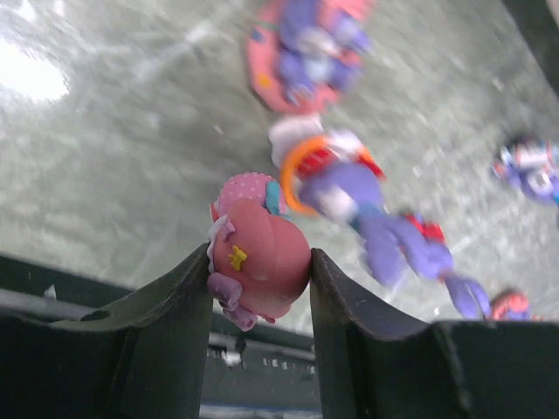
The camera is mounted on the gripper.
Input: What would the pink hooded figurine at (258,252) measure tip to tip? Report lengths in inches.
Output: 2.3 inches.
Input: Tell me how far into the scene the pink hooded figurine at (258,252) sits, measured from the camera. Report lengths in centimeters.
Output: 11.8 centimeters.
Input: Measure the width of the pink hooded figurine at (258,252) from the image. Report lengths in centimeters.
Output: 3.9 centimeters.
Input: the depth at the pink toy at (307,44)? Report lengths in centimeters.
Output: 14.2 centimeters.
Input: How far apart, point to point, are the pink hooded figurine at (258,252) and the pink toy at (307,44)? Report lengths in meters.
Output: 0.089 meters.
